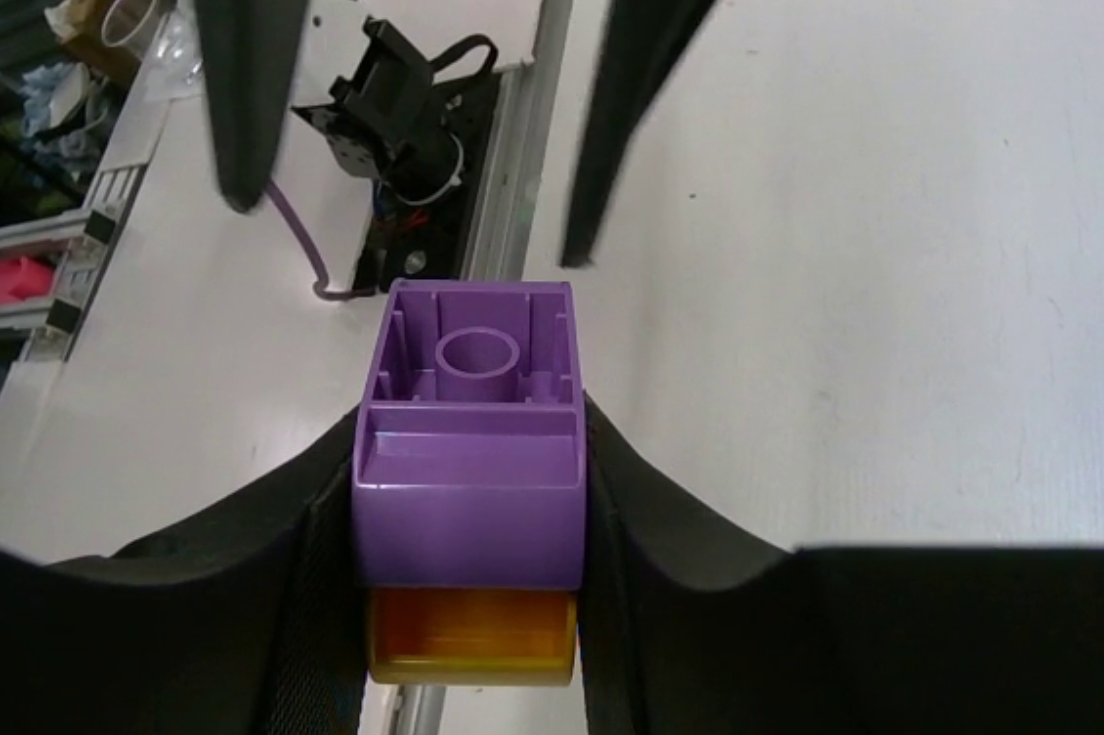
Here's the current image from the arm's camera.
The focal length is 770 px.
* **breadth of the purple lego at [467, 454]:** 31 mm
